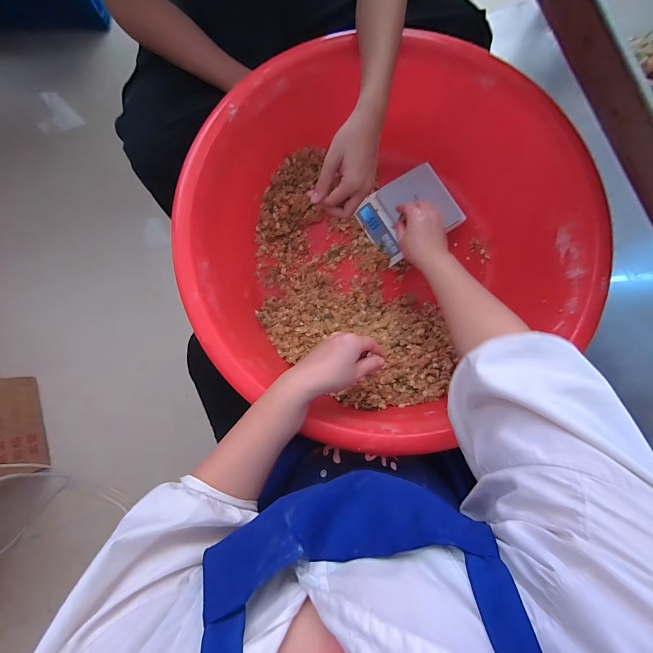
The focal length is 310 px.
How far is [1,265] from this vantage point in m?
1.166

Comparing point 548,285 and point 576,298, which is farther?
point 548,285

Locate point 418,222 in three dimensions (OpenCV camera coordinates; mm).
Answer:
(148, -167, 494)

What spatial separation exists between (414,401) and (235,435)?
286 mm

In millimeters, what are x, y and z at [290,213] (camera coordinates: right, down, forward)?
(-74, -233, 634)

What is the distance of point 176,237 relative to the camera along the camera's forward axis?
44.7cm

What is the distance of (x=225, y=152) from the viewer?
48.4 centimetres

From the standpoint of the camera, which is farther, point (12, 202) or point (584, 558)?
point (12, 202)

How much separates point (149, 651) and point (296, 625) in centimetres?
9.9

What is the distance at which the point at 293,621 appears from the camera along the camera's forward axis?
7.67 inches

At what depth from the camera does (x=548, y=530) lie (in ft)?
0.628

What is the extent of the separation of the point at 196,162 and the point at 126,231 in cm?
107.6

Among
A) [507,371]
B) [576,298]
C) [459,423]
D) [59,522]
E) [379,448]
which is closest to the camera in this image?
[507,371]

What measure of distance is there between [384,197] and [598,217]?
349 millimetres

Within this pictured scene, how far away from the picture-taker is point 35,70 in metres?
1.230

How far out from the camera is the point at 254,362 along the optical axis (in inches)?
17.82

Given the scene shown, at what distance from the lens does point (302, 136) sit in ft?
1.942

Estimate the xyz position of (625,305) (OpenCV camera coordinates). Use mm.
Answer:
(995, -70, 1028)

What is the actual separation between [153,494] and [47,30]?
1.815m

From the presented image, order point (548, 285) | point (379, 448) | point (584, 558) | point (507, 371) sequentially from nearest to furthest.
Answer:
1. point (584, 558)
2. point (507, 371)
3. point (379, 448)
4. point (548, 285)

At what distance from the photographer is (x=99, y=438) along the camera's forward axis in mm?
1057

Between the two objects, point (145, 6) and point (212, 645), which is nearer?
point (212, 645)

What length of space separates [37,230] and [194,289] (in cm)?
128.7
